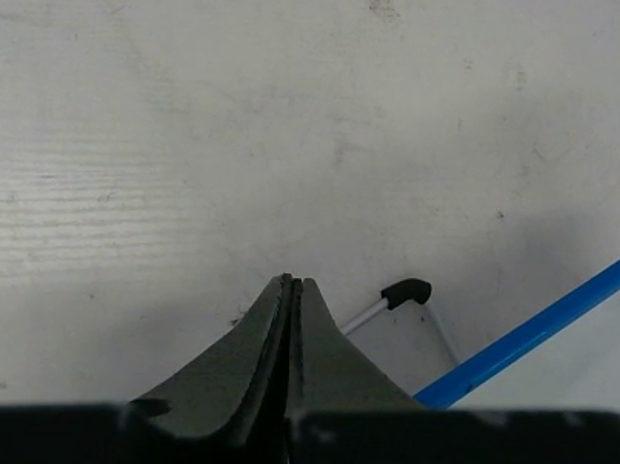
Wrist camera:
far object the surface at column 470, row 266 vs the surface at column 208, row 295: the surface at column 470, row 266
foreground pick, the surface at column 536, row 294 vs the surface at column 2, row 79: the surface at column 2, row 79
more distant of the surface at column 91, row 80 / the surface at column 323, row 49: the surface at column 323, row 49
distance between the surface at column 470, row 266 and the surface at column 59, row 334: 20.5 centimeters
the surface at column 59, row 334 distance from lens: 25.1 centimeters
